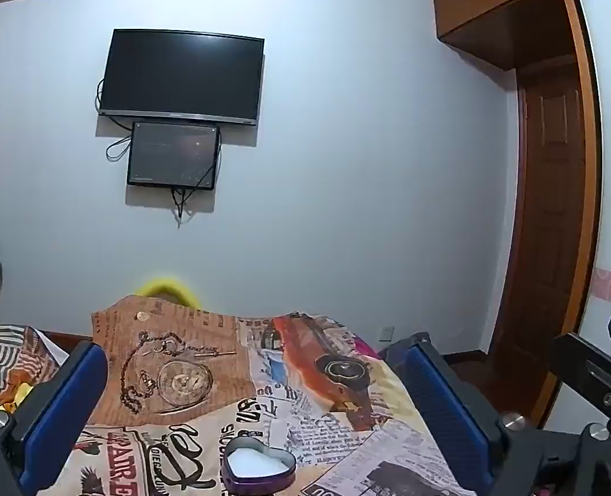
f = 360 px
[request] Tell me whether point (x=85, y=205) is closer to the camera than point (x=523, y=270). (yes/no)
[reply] Yes.
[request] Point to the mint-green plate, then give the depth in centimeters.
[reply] No mint-green plate in this image.
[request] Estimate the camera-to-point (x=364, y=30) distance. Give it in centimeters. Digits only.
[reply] 169
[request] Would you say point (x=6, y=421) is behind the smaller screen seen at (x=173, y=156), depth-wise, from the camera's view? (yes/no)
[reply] No.
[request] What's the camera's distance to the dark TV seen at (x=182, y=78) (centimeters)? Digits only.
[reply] 139
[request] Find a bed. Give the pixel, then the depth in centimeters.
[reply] (x=370, y=484), 41 cm
